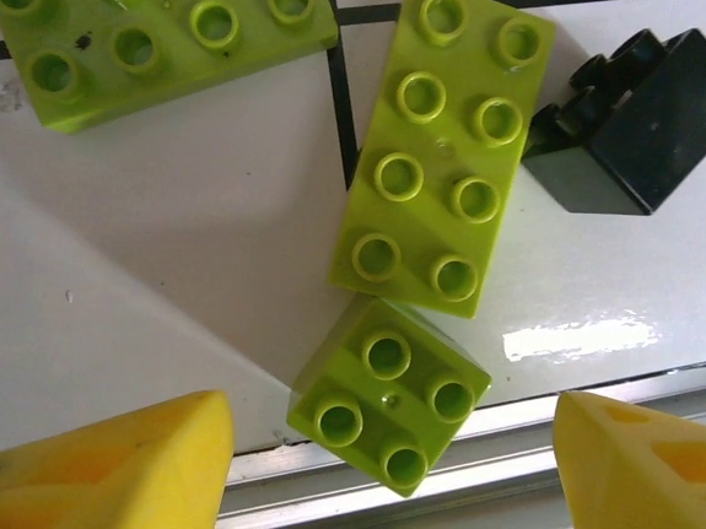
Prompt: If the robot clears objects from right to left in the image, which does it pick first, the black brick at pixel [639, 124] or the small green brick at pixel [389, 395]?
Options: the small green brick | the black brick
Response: the black brick

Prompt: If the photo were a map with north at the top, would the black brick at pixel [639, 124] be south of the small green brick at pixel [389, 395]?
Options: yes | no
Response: no

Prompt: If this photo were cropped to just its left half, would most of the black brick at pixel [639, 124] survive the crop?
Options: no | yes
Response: no

